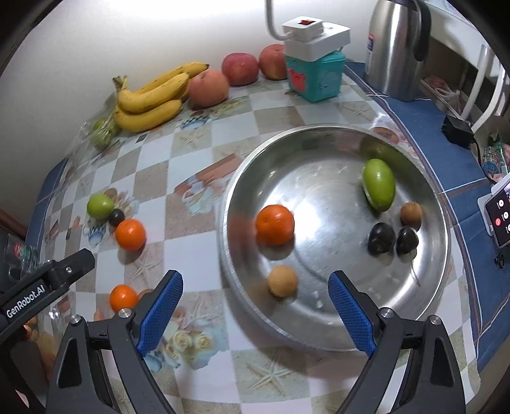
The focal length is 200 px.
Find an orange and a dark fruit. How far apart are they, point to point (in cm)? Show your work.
Orange: at (275, 220), depth ≈ 16.3 cm
Dark fruit: at (381, 238), depth ≈ 14.8 cm
Difference in the image plane ≈ 9.8 cm
Depth difference = 16.3 - 14.8 = 1.5 cm
Total distance = √(difference in the image plane² + depth difference²) = √(9.8² + 1.5²) = 9.9 cm
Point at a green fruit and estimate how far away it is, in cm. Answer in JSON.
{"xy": [378, 175], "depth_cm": 16.1}
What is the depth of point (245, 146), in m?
0.241
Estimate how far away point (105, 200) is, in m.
0.227
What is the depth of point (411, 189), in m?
0.167
